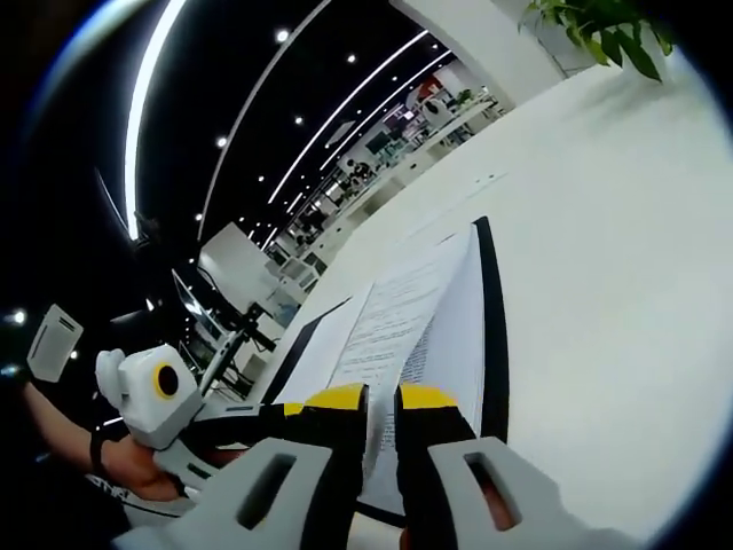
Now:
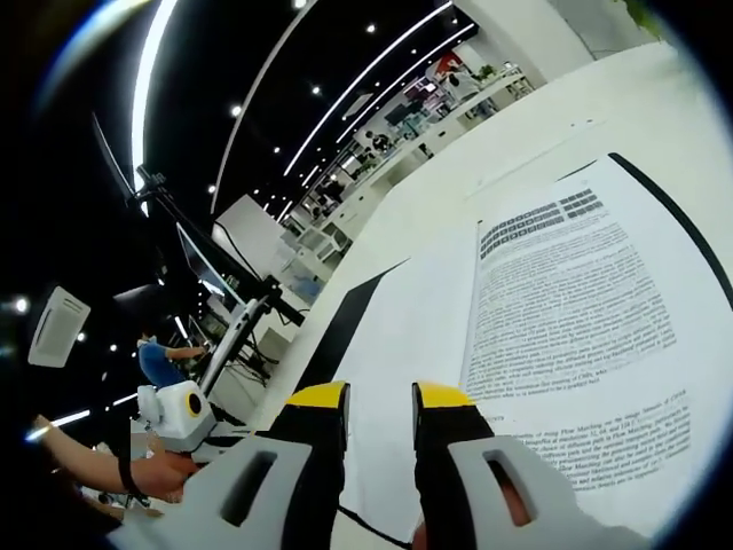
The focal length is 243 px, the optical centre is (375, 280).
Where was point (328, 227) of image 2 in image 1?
[308, 257]
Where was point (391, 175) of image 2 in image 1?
[367, 206]
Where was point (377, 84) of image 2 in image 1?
[359, 112]
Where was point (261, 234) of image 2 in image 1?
[247, 262]
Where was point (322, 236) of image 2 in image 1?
[303, 266]
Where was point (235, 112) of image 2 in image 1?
[221, 143]
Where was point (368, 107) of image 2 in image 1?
[350, 134]
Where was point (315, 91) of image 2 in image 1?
[298, 120]
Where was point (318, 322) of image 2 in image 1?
[281, 351]
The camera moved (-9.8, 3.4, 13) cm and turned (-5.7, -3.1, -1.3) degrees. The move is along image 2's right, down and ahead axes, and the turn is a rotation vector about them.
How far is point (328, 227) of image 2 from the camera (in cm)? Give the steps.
In image 1: (308, 257)
Lens distortion: small
With the camera's turn undone = (308, 257) rotated by (5.7, 3.1, 1.3) degrees = (322, 231)
Parallax in x = 322 − 328 = -6 px, too small to triangulate
Depth ≈ 323.7 cm
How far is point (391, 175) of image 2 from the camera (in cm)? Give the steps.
In image 1: (367, 206)
Lens distortion: small
With the camera's turn undone = (367, 206) rotated by (5.7, 3.1, 1.3) degrees = (382, 179)
Parallax in x = 382 − 391 = -9 px, too small to triangulate
Depth ≈ 283.9 cm
